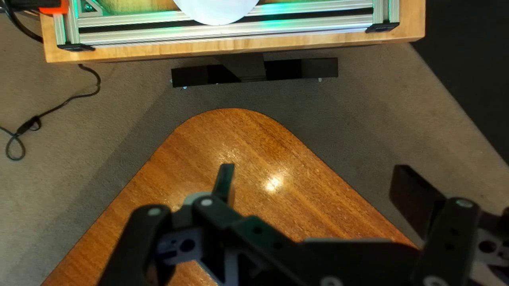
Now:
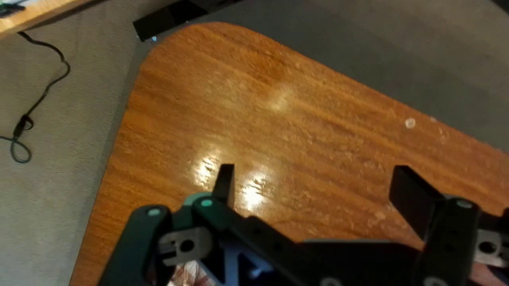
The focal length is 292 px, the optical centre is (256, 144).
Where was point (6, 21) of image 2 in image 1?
[74, 55]
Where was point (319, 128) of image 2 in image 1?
[321, 235]
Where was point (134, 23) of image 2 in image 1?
[172, 70]
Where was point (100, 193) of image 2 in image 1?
[89, 232]
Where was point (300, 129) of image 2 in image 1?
[303, 230]
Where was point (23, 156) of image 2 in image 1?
[16, 154]
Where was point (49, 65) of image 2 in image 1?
[80, 80]
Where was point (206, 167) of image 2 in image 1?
hidden
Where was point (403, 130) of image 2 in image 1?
hidden
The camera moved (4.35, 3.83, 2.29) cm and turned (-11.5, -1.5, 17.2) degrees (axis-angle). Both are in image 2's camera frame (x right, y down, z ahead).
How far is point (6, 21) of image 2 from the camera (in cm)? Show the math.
Same point in image 1: (74, 55)
Lens distortion: small
With the camera's turn undone = (74, 55) rotated by (11.5, 1.5, -17.2) degrees = (45, 51)
Shift in x = 45 − 6 = 39 px
Pixels from centre = 45 − 256 = -211 px
Depth = (focal length × move right − pixels from centre × move ahead) ÷ shift = (292 × 4.35 − (-211) × 2.29) ÷ 39 = (1270.2 − (-483.19)) ÷ 39 = 1753.39 ÷ 39 = 45.0 cm
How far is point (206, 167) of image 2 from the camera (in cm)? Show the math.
Same point in image 1: hidden, so can't triangulate
Depth ≈ 49.0 cm
